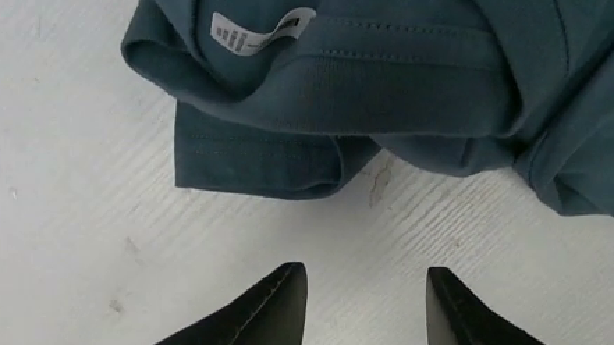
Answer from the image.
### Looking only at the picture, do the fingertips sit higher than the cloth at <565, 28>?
No.

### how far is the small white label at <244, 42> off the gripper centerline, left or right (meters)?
0.039 meters left.

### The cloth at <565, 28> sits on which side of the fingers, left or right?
My answer: right.

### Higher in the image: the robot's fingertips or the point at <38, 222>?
The point at <38, 222> is higher in the image.

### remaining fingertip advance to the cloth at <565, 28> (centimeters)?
Roughly 6.1 centimeters ahead of the tips.

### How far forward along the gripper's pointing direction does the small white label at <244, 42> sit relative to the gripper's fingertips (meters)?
The small white label at <244, 42>: 0.067 meters.

